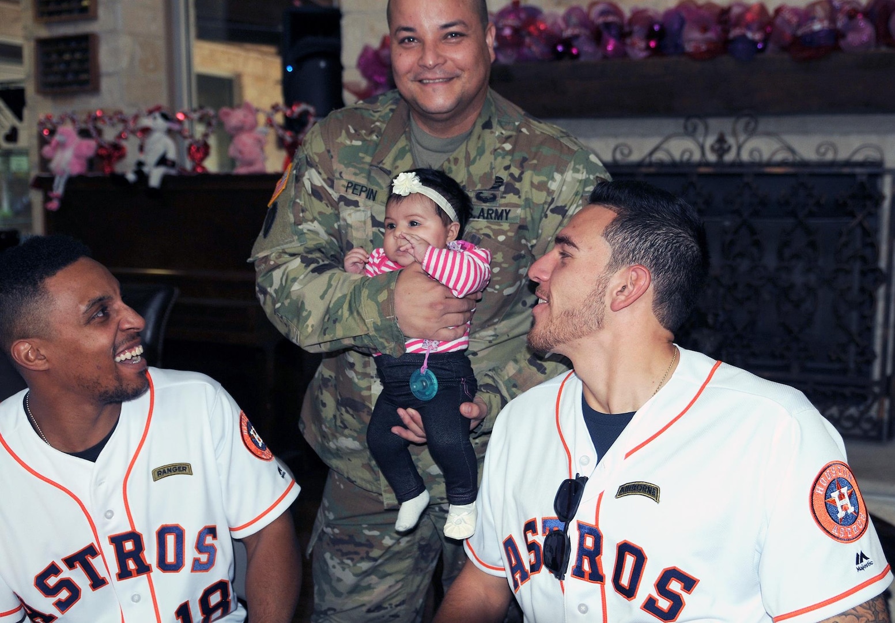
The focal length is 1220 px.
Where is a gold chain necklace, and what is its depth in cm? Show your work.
Pixel: (666, 373)
Opposite edges: (652, 396), (675, 346)
Size in the image = sqrt((675 - 652)^2 + (396 - 346)^2) = 55 px
Actual size ≈ 7.3 cm
Distance = focal length * actual size / size in the image = 1220 * 7.3 / 55 = 161.9 cm
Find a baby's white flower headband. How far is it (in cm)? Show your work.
Pixel: (417, 187)
Opposite edges: (396, 177), (456, 211)
Size in the image = sqrt((456 - 396)^2 + (211 - 177)^2) = 69 px
Actual size ≈ 10.2 cm
Distance = focal length * actual size / size in the image = 1220 * 10.2 / 69 = 180.3 cm
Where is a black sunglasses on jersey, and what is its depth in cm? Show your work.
Pixel: (565, 514)
Opposite edges: (553, 574), (576, 474)
Size in the image = sqrt((576 - 553)^2 + (574 - 474)^2) = 103 px
Actual size ≈ 13.2 cm
Distance = focal length * actual size / size in the image = 1220 * 13.2 / 103 = 156.3 cm
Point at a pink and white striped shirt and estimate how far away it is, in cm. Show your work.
Pixel: (446, 271)
Opposite edges: (368, 276), (490, 267)
Size in the image = sqrt((490 - 368)^2 + (276 - 267)^2) = 122 px
Actual size ≈ 17.9 cm
Distance = focal length * actual size / size in the image = 1220 * 17.9 / 122 = 179.0 cm
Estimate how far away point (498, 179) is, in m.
1.92
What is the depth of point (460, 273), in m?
1.77
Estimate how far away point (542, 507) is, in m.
1.62
